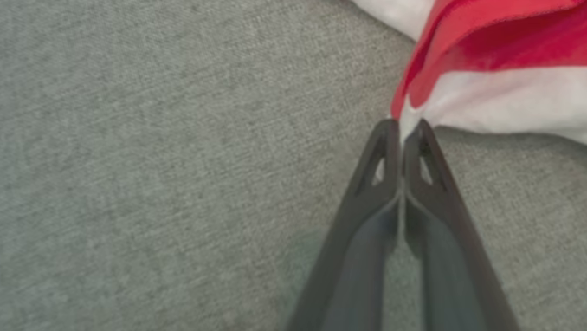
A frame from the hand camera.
How far off is pixel (409, 120) from whoever took this picture in cm?
10.1 cm.
Quick one: pixel (581, 114) nearer the lens than pixel (62, 216)? Answer yes or no.
Yes.
which one is more distant pixel (387, 194) or pixel (134, 210)
Pixel (134, 210).
What is the depth value of pixel (70, 93) in cm?
12.6 cm.
Camera-to-pixel (174, 94) range in cm?
12.1 cm.
